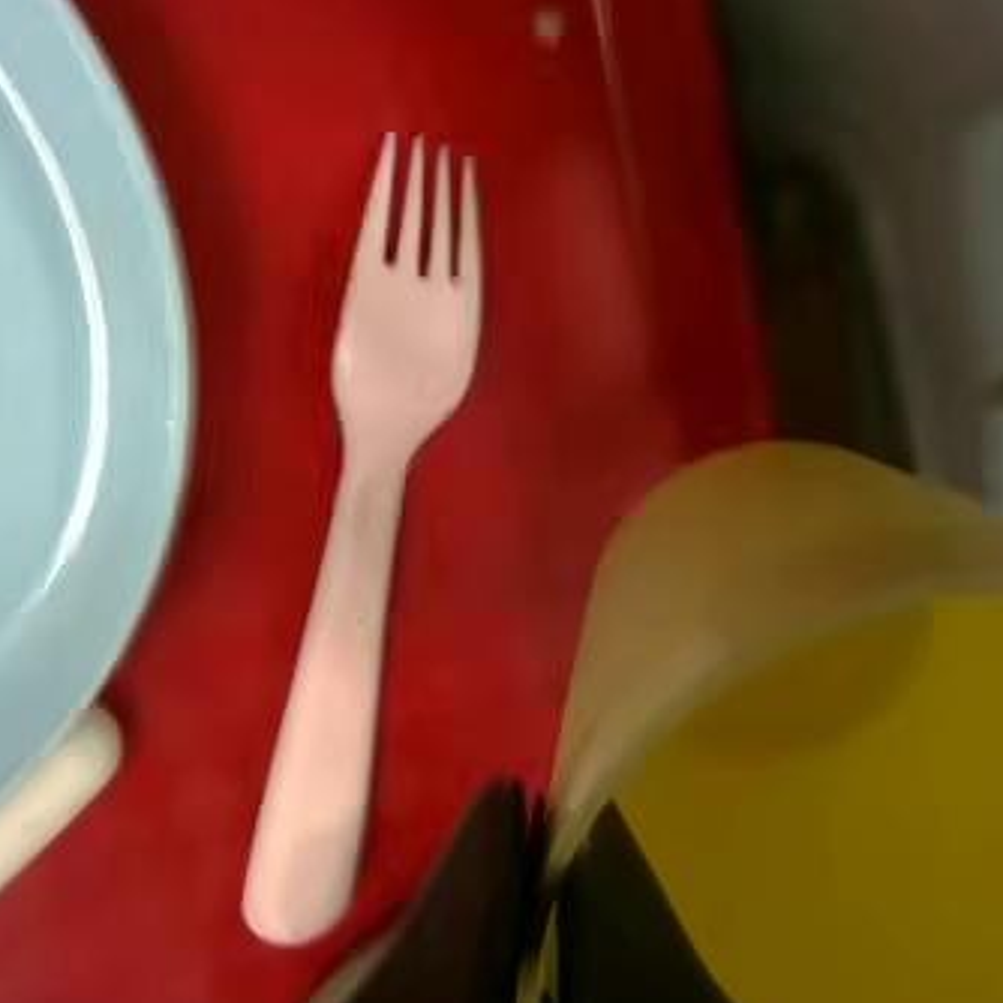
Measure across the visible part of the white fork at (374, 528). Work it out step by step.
Physical span ~ 15.2 cm
Opposite edges: (306, 937), (438, 152)
Span in pixels = sqrt((438 - 306)**2 + (937 - 152)**2) = 796 px
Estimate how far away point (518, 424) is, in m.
0.19
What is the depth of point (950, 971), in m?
0.12
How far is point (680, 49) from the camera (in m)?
0.18
